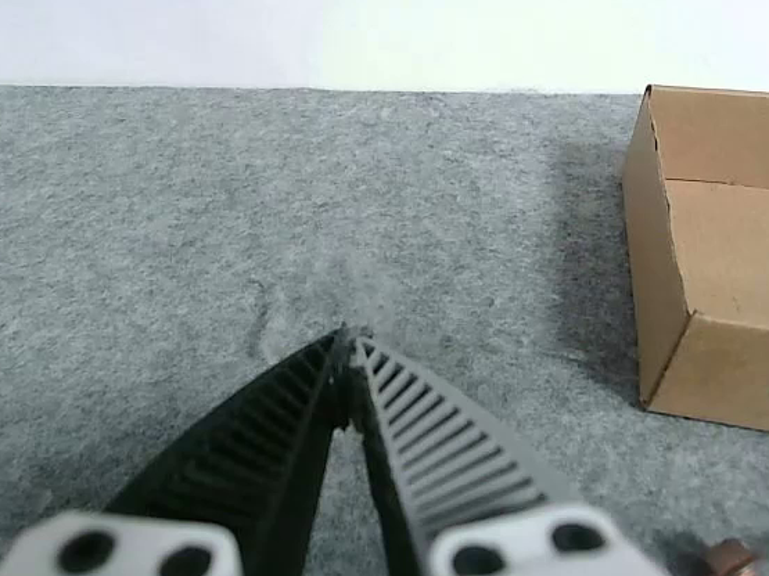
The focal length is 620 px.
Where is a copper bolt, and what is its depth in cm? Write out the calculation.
Pixel: (732, 560)
Edges: (705, 561), (755, 561)
Apparent size = 755 - 705 = 50 px
Actual size ≈ 1.5 cm
Distance = focal length · actual size / apparent size = 620 · 1.5 / 50 = 18.6 cm
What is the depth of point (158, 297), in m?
0.278
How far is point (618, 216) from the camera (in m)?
0.307
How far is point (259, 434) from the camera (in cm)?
9.9
